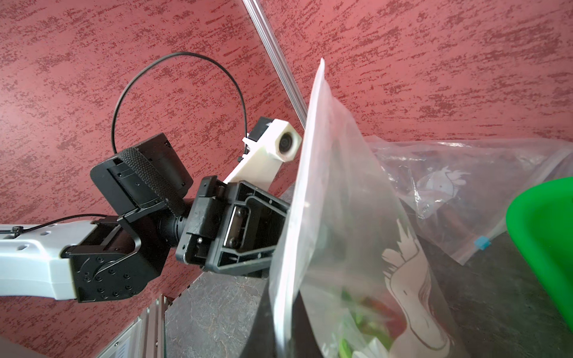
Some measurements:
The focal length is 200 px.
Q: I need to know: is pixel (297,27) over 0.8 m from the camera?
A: Nope.
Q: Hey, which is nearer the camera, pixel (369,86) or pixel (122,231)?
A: pixel (122,231)
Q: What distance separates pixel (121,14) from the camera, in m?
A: 0.486
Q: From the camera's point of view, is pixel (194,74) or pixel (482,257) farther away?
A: pixel (194,74)
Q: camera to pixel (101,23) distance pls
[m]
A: 0.470
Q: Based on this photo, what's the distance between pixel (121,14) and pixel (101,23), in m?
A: 0.049
